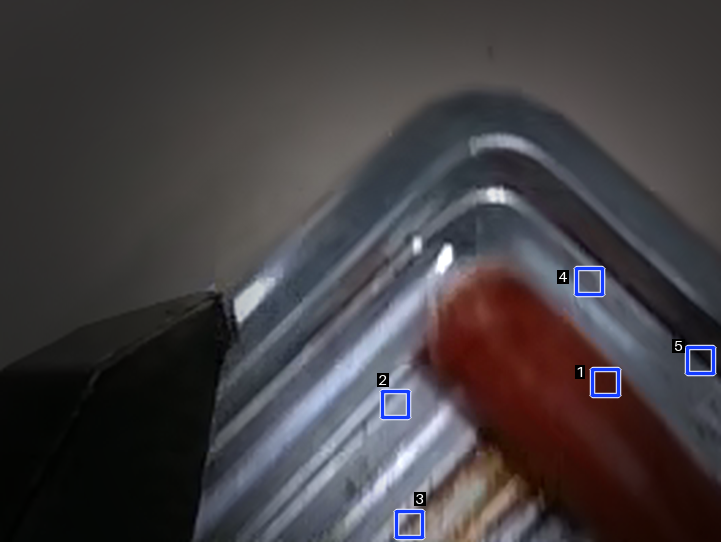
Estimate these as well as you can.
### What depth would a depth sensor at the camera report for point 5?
Its depth is about 161 mm.

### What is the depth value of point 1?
Depth: 147 mm.

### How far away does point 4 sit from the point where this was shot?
164 mm or so.

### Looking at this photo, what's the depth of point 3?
Maybe 154 mm.

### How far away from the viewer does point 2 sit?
It's 158 mm away.

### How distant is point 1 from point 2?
roughly 31 mm

